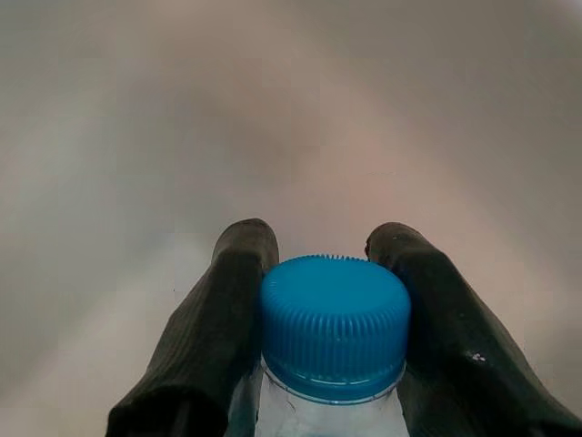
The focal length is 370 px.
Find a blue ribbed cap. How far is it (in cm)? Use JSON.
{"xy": [336, 311], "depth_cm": 6.3}
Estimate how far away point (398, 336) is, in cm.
6.4
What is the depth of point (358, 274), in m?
0.072
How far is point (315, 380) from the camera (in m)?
0.063
